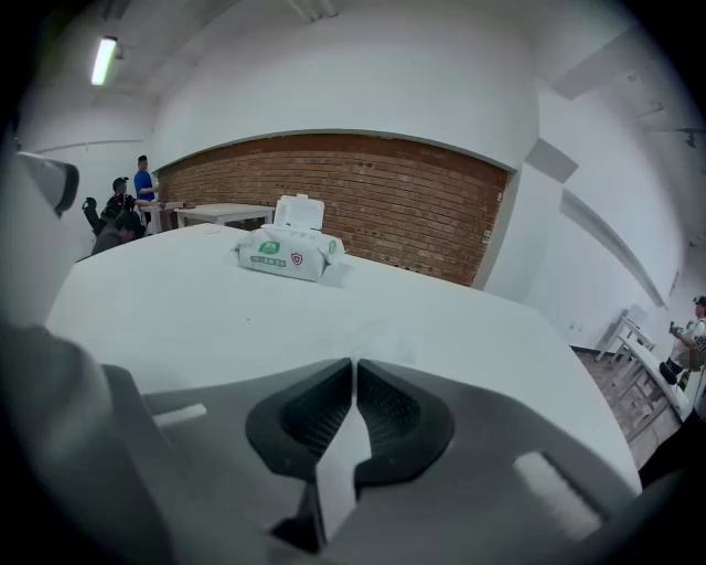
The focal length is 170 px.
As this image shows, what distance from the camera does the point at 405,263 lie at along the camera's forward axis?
52.73 inches

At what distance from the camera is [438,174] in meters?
1.03

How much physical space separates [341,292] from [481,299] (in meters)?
0.30

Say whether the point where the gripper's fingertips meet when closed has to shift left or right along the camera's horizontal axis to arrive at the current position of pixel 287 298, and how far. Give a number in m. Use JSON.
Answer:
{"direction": "left", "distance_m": 0.092}

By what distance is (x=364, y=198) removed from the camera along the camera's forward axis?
1221mm

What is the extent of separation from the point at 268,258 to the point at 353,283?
0.491ft

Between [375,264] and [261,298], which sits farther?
[375,264]

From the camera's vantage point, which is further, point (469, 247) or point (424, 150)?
point (469, 247)

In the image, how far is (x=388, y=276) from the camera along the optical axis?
34.3cm

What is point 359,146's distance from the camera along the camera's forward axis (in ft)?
3.51

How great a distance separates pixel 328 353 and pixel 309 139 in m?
1.60

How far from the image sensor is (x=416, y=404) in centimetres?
6.3

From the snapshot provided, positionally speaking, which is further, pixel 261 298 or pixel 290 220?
pixel 290 220

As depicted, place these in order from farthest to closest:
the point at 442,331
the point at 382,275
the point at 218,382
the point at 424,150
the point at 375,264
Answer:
the point at 424,150
the point at 375,264
the point at 382,275
the point at 442,331
the point at 218,382

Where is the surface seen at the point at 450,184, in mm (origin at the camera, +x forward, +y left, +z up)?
(1031, -675, 678)

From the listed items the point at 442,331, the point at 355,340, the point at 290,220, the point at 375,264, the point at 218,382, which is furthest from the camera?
the point at 375,264

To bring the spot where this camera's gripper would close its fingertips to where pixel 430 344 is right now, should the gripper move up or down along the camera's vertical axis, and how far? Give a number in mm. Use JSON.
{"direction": "down", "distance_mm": 29}

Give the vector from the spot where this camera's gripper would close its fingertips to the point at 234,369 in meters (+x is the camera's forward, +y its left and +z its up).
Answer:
(0.009, 0.103, -0.028)

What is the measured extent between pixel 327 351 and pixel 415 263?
4.198 feet

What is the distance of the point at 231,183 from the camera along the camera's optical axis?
1.42m

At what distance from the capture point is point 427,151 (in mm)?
980

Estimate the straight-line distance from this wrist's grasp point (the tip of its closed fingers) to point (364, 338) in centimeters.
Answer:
7.8

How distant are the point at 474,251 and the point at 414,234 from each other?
20.23 inches

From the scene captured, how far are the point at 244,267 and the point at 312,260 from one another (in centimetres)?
14.4

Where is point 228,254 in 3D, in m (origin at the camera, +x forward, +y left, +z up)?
(0.317, 0.291, 0.052)

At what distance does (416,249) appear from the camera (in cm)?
127.6

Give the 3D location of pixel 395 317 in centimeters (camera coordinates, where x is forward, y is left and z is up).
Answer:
(22.5, -5.2, -5.6)
